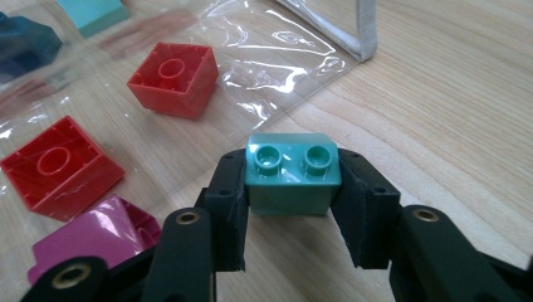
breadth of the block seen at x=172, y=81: 37mm
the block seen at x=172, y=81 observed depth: 128mm
